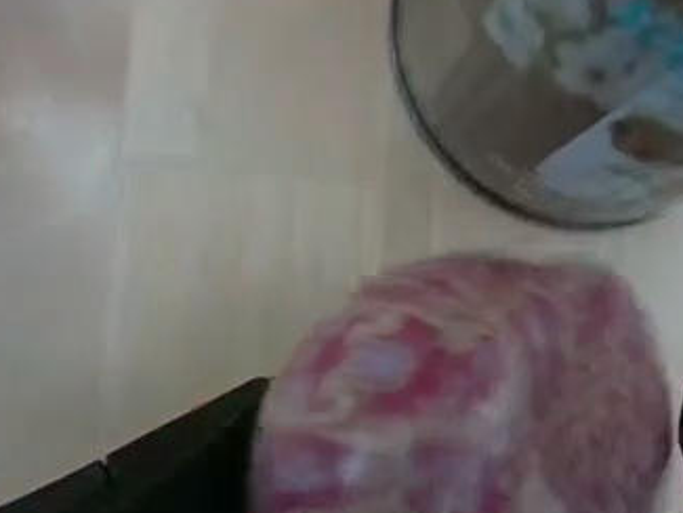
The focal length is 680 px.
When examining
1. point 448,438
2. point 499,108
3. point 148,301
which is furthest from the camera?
point 148,301

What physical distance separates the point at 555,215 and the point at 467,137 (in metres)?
0.025

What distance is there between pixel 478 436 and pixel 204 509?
0.109 feet

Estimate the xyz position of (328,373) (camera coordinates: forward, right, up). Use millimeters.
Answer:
(90, -1, -15)

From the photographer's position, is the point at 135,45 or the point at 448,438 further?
the point at 135,45

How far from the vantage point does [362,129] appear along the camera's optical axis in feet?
0.435

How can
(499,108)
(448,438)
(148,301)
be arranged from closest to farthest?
(448,438) → (499,108) → (148,301)

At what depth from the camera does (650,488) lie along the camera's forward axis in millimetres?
101

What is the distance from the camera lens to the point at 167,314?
0.409ft

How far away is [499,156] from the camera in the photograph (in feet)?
0.378

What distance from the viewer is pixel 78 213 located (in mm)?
125

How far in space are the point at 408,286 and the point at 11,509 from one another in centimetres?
5.5

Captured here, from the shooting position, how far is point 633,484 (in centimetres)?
9.7

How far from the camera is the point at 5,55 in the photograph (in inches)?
4.96

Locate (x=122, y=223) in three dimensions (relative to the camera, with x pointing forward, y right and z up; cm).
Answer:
(12.5, -3.8, 0.6)

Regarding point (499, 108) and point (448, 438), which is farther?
point (499, 108)

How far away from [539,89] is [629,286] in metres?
0.060

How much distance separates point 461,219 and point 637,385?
47 millimetres

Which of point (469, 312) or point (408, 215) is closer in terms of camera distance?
point (469, 312)

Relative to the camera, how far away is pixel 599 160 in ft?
0.323

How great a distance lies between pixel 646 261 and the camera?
0.137m

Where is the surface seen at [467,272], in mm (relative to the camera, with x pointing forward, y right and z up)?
(100, 19, -2)

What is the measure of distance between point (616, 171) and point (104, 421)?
95mm
